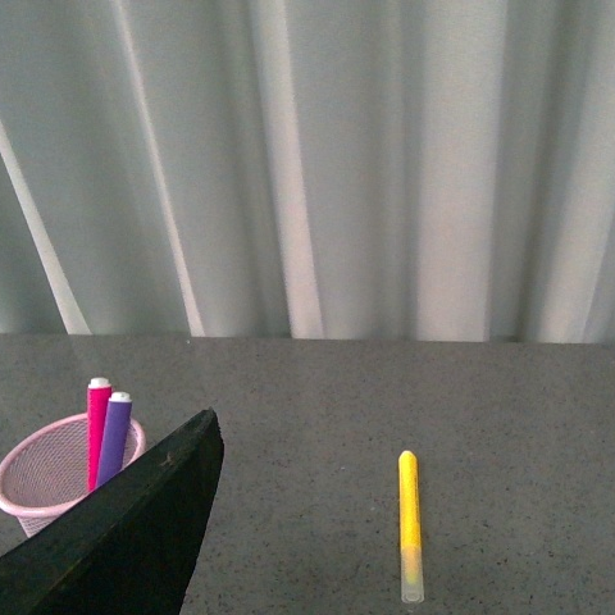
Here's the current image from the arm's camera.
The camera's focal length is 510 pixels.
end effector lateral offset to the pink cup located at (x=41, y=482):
left 24.9 cm
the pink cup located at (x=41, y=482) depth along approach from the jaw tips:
17.3 cm
